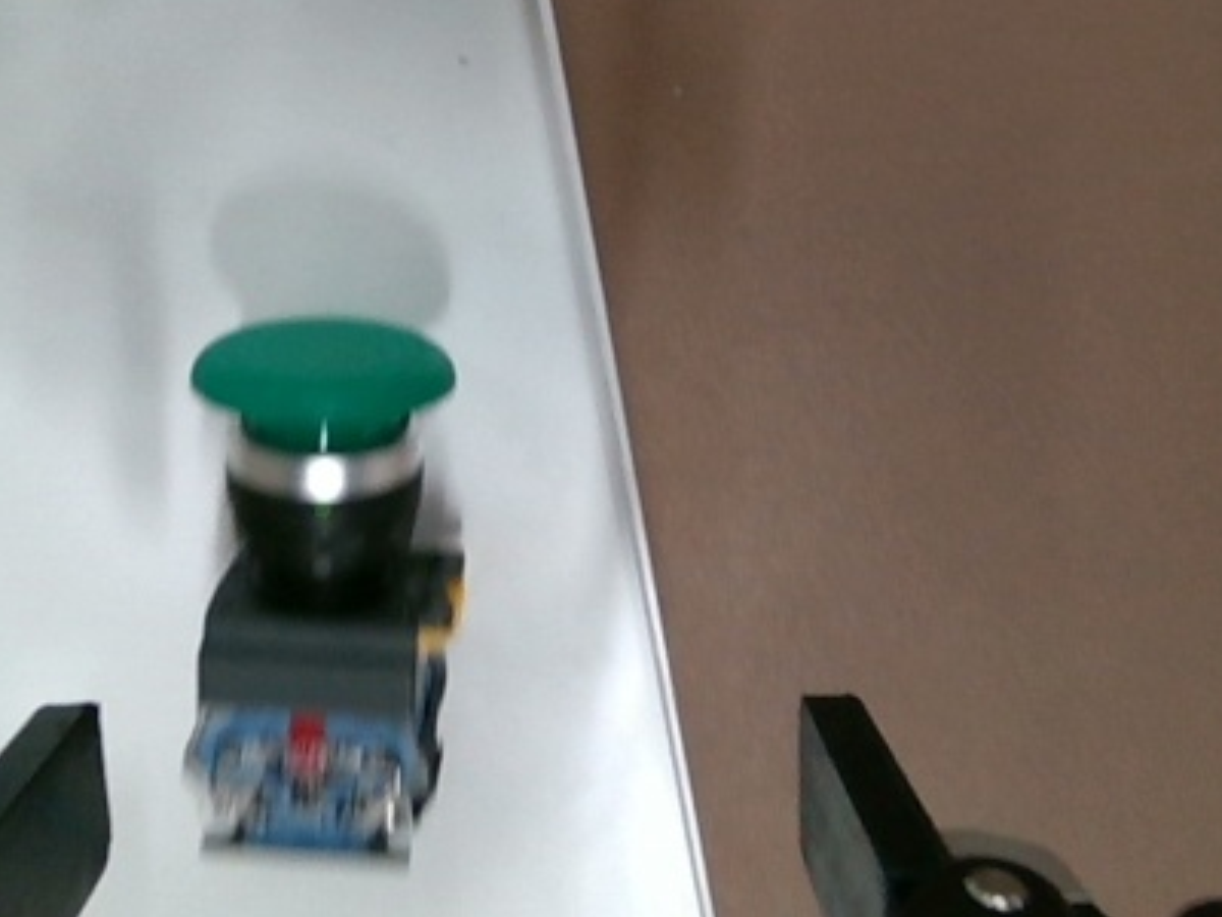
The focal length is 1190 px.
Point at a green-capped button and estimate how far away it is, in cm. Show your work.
Pixel: (322, 383)
Opposite edges: (193, 385), (453, 385)
Size in the image = 453 - 193 = 260 px
Real size ~ 4.1 cm
Depth = focal length * real size / size in the image = 1190 * 4.1 / 260 = 18.8 cm
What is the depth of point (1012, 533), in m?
0.279
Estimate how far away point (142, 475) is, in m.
0.217
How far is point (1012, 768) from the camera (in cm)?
28.8
